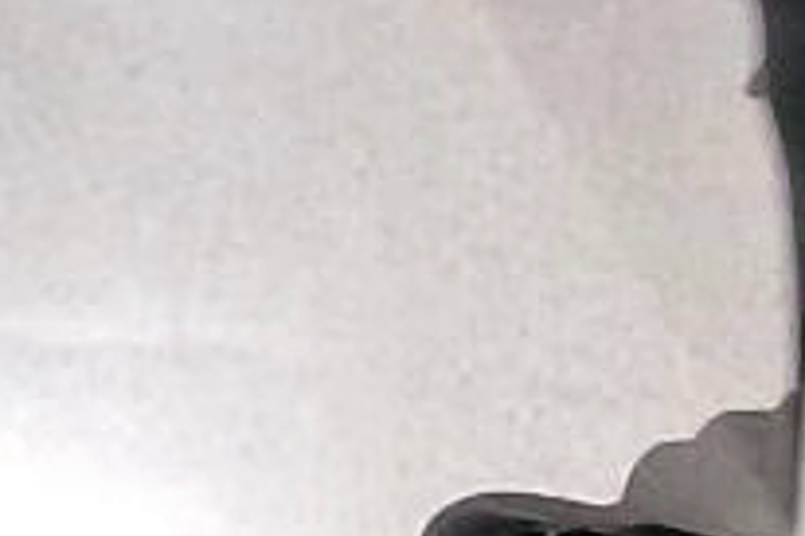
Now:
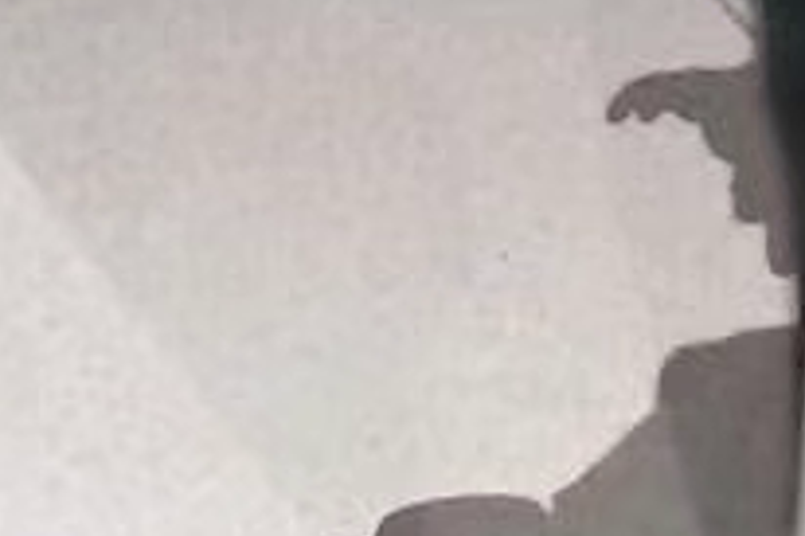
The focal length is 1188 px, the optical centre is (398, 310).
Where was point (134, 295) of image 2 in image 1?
[556, 98]
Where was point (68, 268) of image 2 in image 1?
[495, 59]
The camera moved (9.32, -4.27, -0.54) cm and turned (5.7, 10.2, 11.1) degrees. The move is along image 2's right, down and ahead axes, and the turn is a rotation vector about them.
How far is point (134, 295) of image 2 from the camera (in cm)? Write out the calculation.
In image 1: (556, 98)
Lens distortion: small
Without the rotation = (556, 98) rotated by (-5.7, -10.2, -11.1) degrees = (312, 213)
Shift in x = 312 − 134 = 178 px
Pixels from centre = 312 − 398 = -86 px
Depth = (focal length × move right − pixels from centre × move ahead) ÷ shift = (1188 × 9.32 − (-86) × (-0.54)) ÷ 178 = (11072.16 − 46.44) ÷ 178 = 11025.72 ÷ 178 = 61.9 cm
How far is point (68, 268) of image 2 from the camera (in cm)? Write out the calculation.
In image 1: (495, 59)
Lens distortion: small
Without the rotation = (495, 59) rotated by (-5.7, -10.2, -11.1) degrees = (246, 186)
Shift in x = 246 − 68 = 178 px
Pixels from centre = 246 − 398 = -152 px
Depth = (focal length × move right − pixels from centre × move ahead) ÷ shift = (1188 × 9.32 − (-152) × (-0.54)) ÷ 178 = (11072.16 − 82.08) ÷ 178 = 10990.08 ÷ 178 = 61.7 cm
